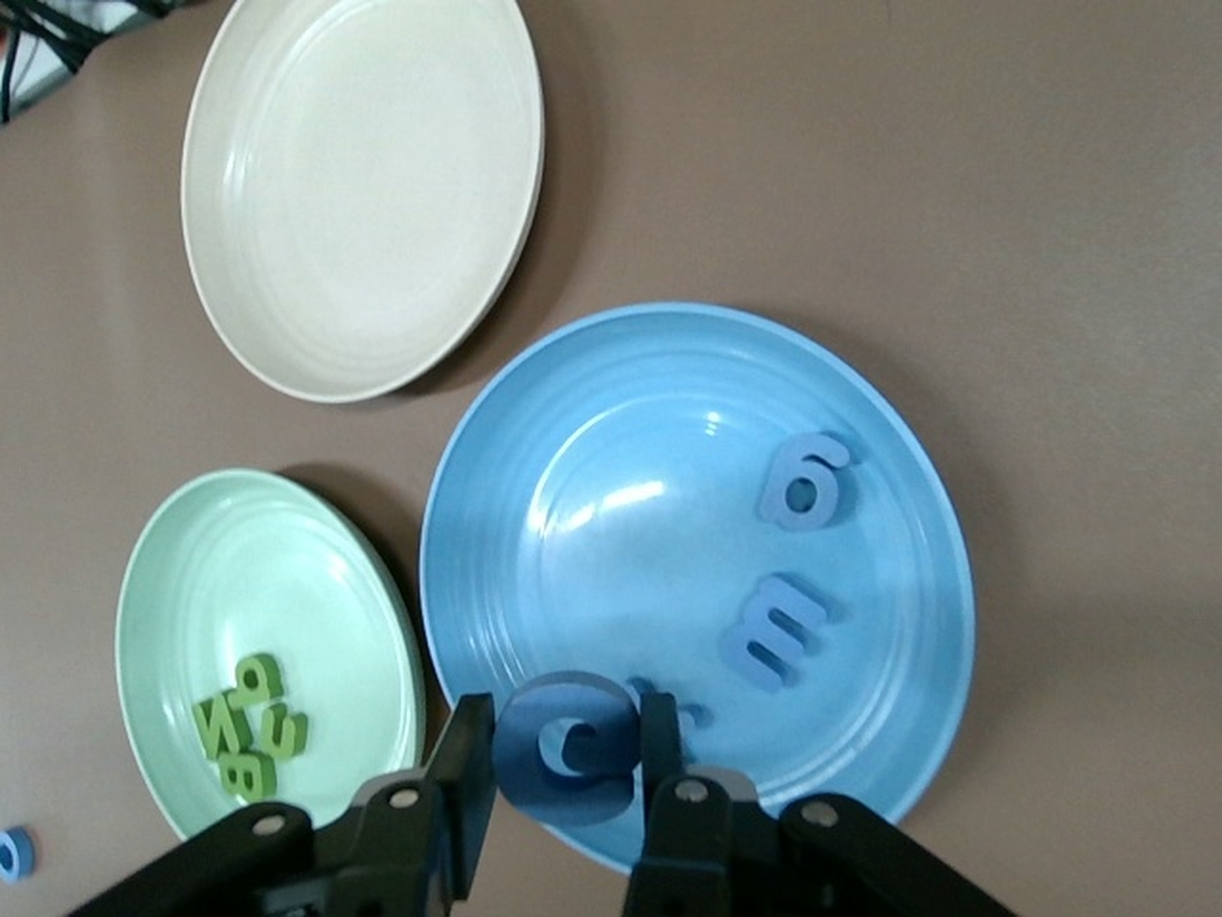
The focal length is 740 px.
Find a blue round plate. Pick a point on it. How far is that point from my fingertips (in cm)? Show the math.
Where the fingertips would meet: pixel (567, 730), depth ≈ 16.4 cm
Blue round plate: pixel (608, 539), depth ≈ 27.6 cm
Forward = object depth − fingertip depth = 27.6 − 16.4 = 11.2 cm
Right of the fingertips ≈ 0.8 cm
Down from the fingertips ≈ -3.1 cm
Total distance = √(forward² + right² + down²) = √(11.2² + 0.8² + (-3.1)²) = 11.6 cm
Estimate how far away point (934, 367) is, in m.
0.23
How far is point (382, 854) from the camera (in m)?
0.10
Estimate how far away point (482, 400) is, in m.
0.27
